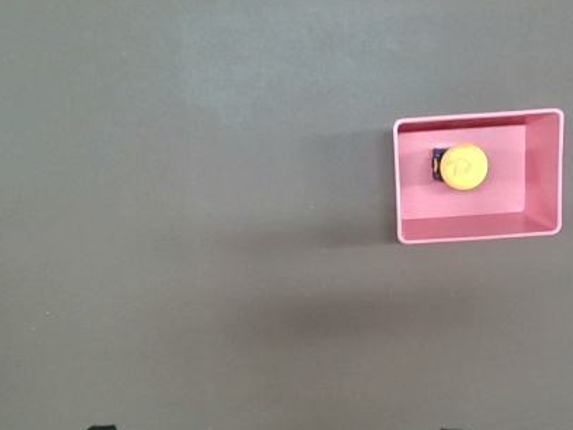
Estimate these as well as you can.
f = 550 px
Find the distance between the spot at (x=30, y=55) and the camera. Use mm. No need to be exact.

546 millimeters

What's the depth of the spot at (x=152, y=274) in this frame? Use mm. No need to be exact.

572 millimeters

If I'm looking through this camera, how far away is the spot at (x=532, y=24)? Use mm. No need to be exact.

504 millimeters

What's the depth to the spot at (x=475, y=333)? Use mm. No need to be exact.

555 millimeters

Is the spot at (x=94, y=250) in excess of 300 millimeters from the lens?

yes

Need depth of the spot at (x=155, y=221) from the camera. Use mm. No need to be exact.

562 millimeters

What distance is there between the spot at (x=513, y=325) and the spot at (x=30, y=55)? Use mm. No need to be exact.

554 millimeters

